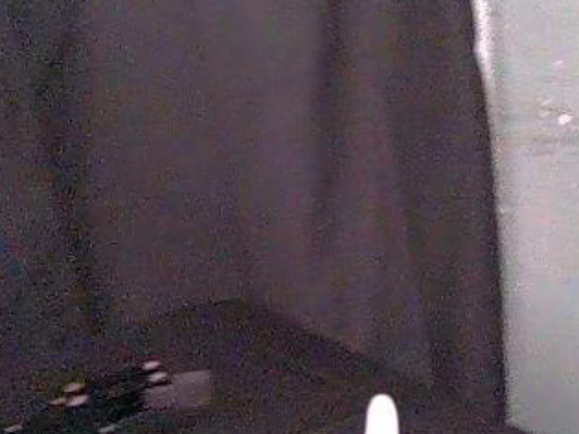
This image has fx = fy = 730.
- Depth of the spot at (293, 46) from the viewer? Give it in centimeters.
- ~81.5 cm
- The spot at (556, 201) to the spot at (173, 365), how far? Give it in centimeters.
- ~46.1 cm
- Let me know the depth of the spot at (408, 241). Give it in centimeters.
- ~89.5 cm
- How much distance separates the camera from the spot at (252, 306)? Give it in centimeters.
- ~85.2 cm
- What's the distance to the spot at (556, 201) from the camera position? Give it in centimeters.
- ~81.7 cm
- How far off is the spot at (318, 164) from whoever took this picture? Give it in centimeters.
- ~85.8 cm
